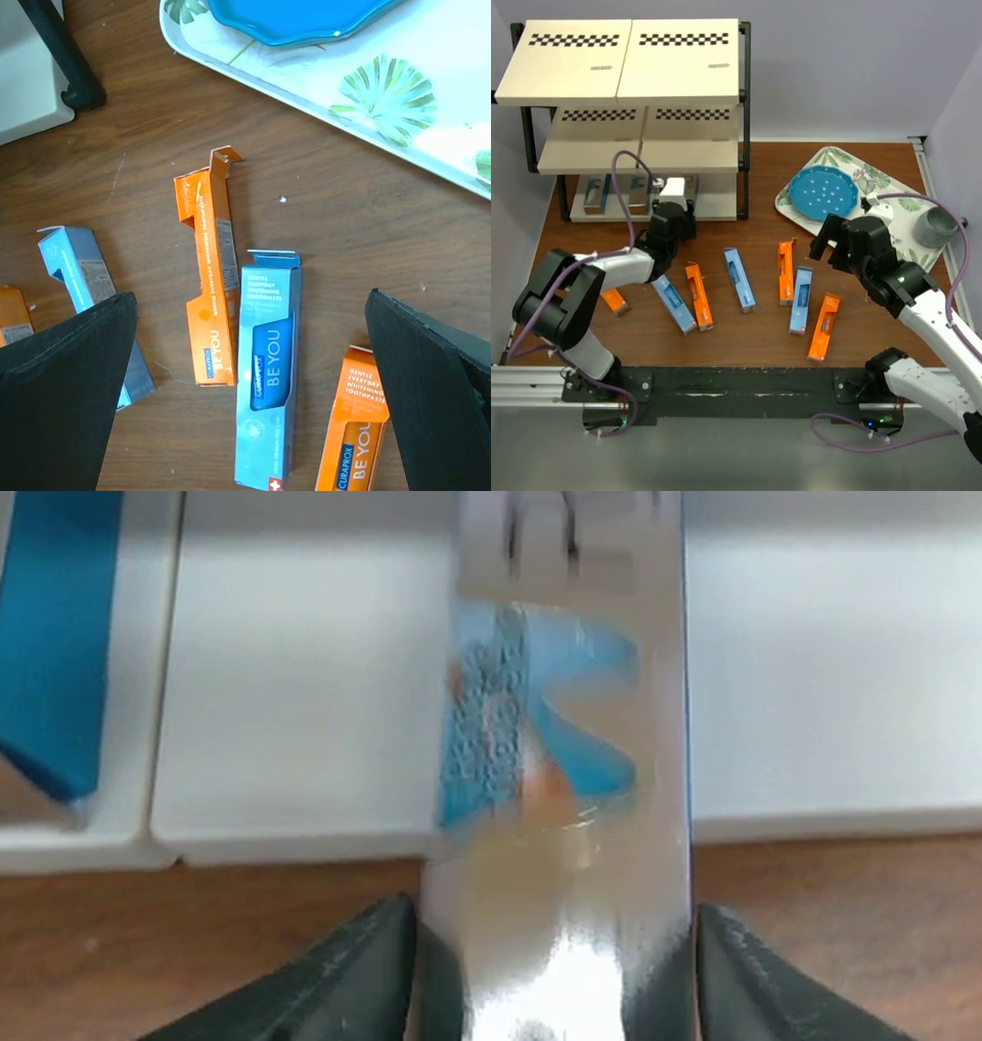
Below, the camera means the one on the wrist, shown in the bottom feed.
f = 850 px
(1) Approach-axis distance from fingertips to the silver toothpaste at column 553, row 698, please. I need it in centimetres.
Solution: ~3.2 centimetres
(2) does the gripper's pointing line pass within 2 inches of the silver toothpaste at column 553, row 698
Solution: yes
